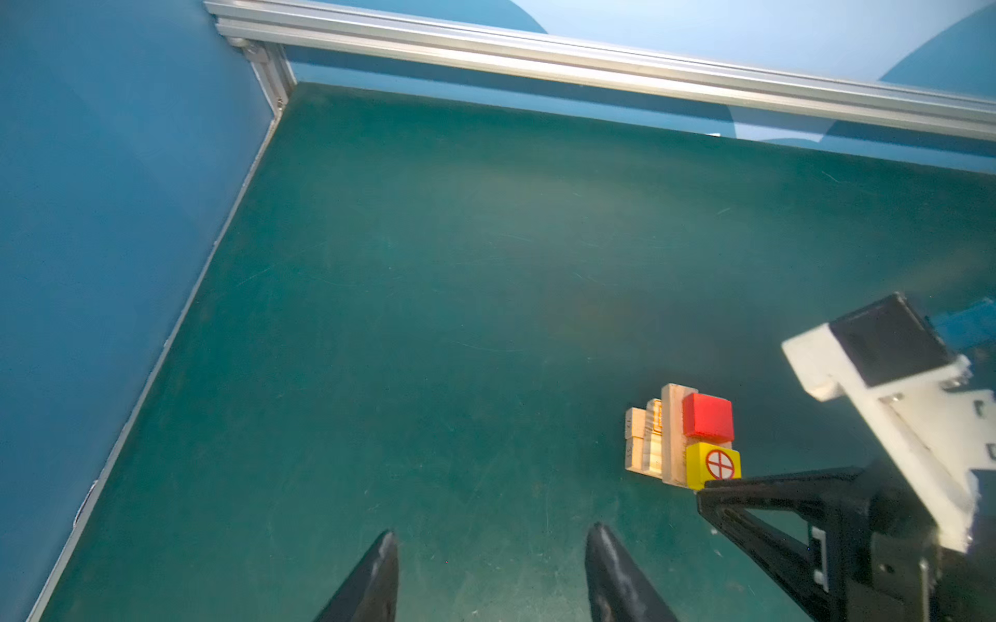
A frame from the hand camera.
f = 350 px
Input: lateral offset of the red cube @ (707, 413) from the gripper fingers? Report lengths in cm.
Output: Right 16.5cm.
Input: How much approach distance remains between the fingertips and the yellow cube @ (710, 461)? Report lengths in cm.
Output: ~12.0cm.
Input: How far ahead of your fingertips is the red cube @ (707, 413), counting only the way the gripper faces? Report lengths in cm.
Output: ~14.8cm.
Input: How far left or right of the fingertips is the yellow cube @ (710, 461)? Report lengths in cm.
Output: Right 15.6cm.
